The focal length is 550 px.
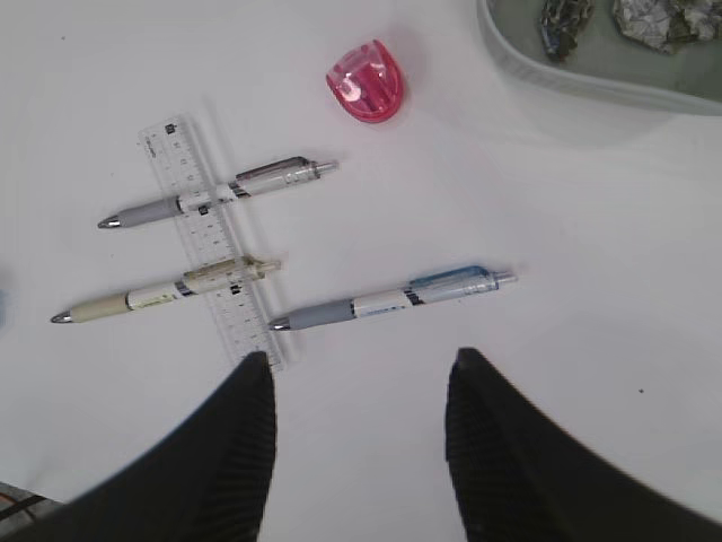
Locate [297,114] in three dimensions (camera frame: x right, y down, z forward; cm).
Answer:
(-3.9, -8.0, 32.6)

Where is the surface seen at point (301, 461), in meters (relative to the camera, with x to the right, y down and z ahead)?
(-0.039, 0.133, 0.352)

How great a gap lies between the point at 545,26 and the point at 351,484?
289mm

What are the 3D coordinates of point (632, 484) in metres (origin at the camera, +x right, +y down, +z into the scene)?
(0.034, 0.030, 0.071)

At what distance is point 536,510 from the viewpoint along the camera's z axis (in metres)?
0.07

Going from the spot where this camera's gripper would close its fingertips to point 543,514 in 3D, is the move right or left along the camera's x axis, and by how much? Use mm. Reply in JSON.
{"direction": "right", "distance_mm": 22}

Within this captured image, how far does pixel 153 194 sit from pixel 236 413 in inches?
11.02

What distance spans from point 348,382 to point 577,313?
141 mm

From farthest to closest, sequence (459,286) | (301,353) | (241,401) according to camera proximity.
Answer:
(301,353), (459,286), (241,401)

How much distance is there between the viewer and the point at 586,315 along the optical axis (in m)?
0.32

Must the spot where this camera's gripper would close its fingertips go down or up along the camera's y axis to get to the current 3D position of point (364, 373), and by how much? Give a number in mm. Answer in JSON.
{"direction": "down", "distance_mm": 50}

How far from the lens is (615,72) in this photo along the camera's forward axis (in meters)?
0.30

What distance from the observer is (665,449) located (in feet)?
1.06

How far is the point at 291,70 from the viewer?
0.32 m

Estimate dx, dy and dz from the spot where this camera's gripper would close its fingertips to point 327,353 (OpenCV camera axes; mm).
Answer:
(-21, 38, 220)

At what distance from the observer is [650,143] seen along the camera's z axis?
0.996 feet

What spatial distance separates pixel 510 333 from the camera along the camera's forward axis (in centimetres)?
32.5

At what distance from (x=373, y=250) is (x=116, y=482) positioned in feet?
0.86

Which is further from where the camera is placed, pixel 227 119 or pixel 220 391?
pixel 227 119

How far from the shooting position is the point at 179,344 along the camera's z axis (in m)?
0.35

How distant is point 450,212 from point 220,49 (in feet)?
0.55

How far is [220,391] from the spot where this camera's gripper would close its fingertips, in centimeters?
3.3

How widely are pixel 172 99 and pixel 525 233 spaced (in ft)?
0.73

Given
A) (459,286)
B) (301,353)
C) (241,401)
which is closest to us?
(241,401)

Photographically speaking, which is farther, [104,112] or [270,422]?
[104,112]

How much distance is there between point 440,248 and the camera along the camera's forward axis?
32.4 cm

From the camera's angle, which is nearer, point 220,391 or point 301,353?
point 220,391
